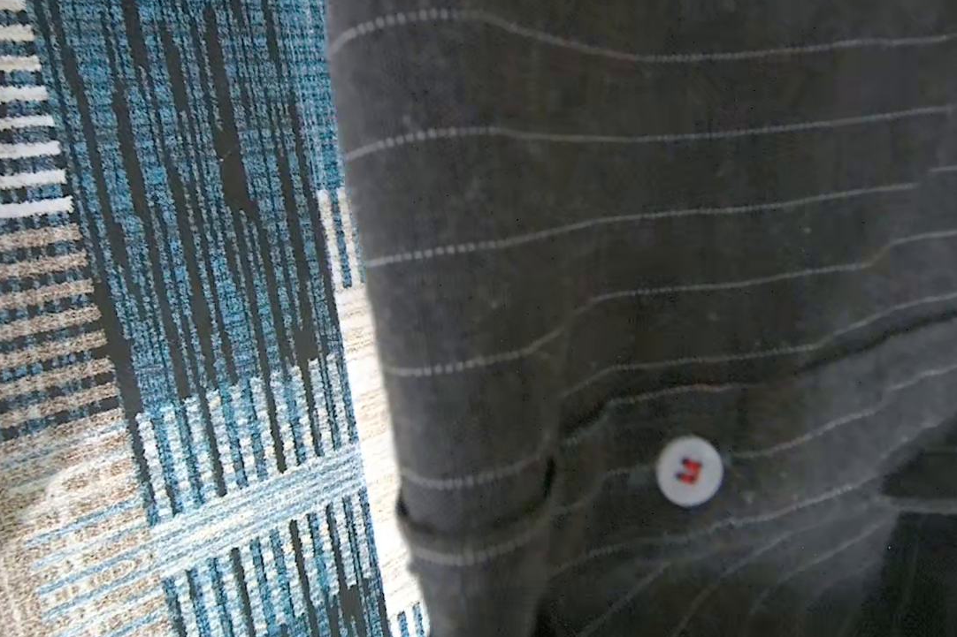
Input: Pulling the white button at pixel (690, 463) toward the side edge of the photo it's closest to: right or left?
Output: right
Input: If something struck the cloth at pixel (884, 213) on its right as seen in the photo, would the cloth at pixel (884, 213) move toward the edge or the middle of the frame?
Output: the middle
Input: Is the right half of the image free of the part of the cloth at pixel (884, 213)?
Output: no
